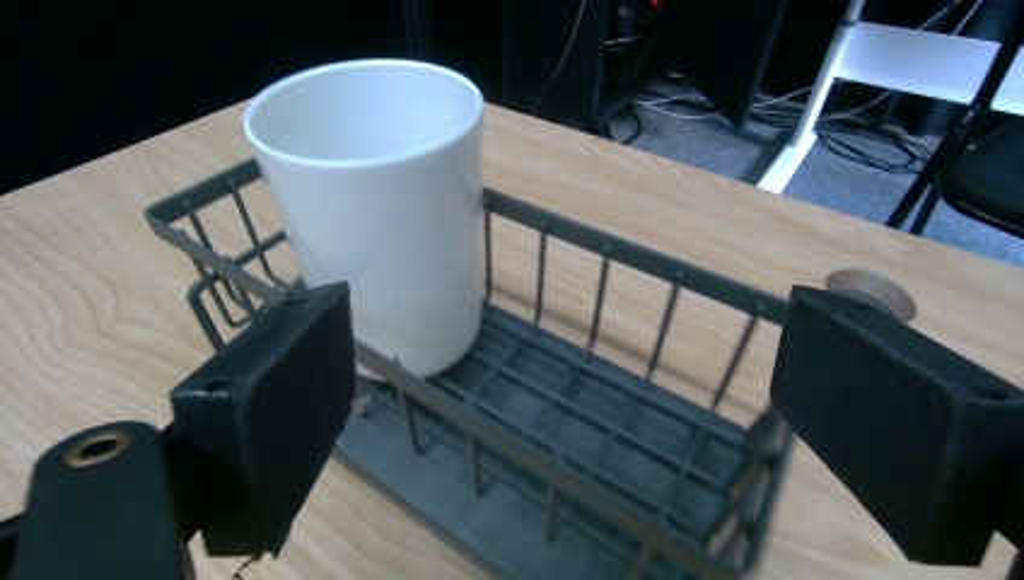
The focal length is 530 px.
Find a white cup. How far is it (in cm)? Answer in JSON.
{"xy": [361, 126], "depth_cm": 19.9}
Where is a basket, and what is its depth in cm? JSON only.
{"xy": [585, 453], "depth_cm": 20.3}
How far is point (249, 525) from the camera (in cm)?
6.3
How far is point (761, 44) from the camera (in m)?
1.36
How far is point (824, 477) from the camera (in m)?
0.23
